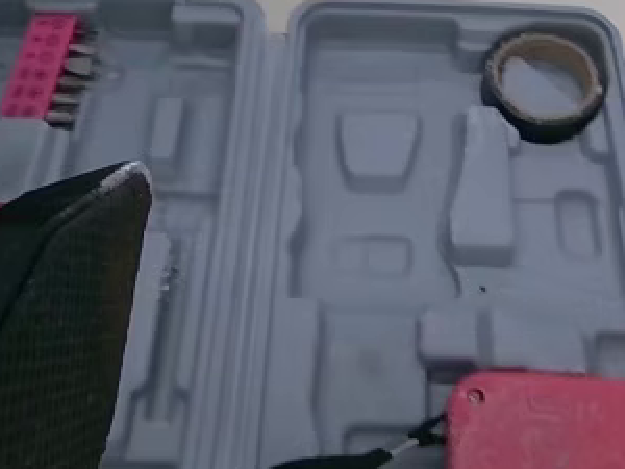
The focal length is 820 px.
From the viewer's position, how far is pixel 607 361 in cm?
23.9

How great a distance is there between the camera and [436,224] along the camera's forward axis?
0.859ft

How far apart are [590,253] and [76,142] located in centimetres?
17.1

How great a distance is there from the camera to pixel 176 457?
0.225m

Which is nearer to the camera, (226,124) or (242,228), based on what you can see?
(242,228)

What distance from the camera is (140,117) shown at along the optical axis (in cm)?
28.2

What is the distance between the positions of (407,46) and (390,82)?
0.017 meters

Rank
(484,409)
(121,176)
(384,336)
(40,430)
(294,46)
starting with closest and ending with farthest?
1. (40,430)
2. (121,176)
3. (484,409)
4. (384,336)
5. (294,46)

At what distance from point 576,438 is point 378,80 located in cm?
13.8

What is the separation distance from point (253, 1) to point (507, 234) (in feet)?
0.395

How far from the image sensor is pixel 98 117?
283 millimetres

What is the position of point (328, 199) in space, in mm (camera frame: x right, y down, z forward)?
(5, -11, 267)

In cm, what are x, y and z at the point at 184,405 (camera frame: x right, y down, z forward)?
(-3.4, 4.5, 22.8)

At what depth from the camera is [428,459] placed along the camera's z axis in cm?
23.0

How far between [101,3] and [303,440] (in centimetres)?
16.8

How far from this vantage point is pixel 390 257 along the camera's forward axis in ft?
0.848

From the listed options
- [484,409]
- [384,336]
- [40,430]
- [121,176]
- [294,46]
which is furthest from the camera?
[294,46]

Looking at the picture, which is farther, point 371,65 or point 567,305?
point 371,65

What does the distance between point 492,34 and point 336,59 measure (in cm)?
5.7

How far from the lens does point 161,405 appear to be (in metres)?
0.231

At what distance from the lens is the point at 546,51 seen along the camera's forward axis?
0.924 feet

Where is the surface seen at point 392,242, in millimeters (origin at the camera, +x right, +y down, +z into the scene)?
(26, 3, 261)
